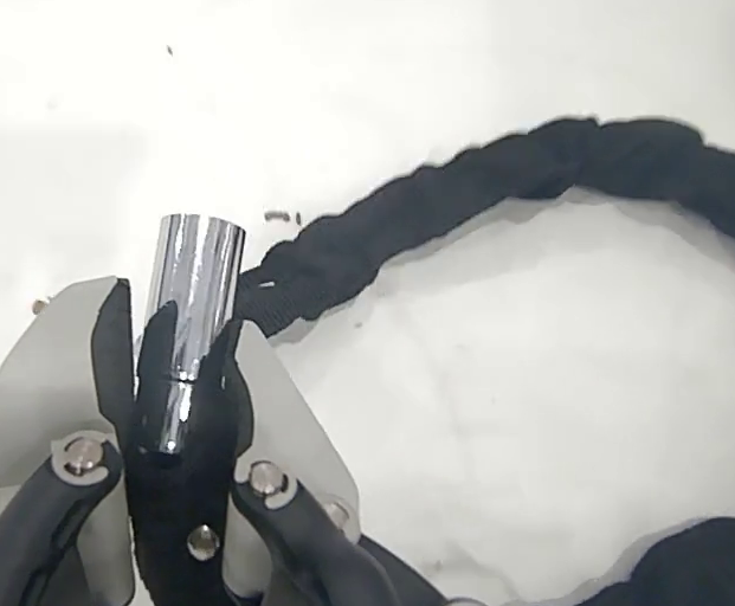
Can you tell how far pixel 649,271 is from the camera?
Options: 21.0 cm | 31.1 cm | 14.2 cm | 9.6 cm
21.0 cm
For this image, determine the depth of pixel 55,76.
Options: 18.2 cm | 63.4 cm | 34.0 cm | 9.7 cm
18.2 cm
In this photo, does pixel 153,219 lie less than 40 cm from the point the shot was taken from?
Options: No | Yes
Yes
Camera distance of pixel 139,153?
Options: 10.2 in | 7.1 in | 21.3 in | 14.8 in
7.1 in
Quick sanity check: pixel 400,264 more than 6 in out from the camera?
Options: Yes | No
Yes
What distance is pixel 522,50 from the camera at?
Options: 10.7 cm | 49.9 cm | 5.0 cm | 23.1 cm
23.1 cm
